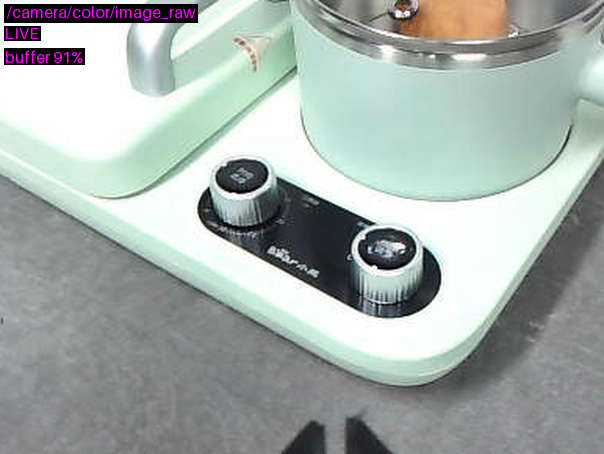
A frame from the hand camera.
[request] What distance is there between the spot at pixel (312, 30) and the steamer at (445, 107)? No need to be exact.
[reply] Approximately 7cm.
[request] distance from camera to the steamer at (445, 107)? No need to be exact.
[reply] I'd say 32cm.
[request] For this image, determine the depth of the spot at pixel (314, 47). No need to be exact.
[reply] Close to 34cm.
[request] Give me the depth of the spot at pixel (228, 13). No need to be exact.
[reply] That's 42cm.
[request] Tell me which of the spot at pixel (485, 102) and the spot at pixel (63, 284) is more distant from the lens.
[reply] The spot at pixel (63, 284) is the more distant one.
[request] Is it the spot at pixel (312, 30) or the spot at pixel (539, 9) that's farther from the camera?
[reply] The spot at pixel (539, 9), it's more distant.
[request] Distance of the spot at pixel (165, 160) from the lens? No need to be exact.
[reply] The depth is 38cm.
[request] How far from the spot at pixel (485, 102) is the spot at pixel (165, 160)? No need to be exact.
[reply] 17cm or so.
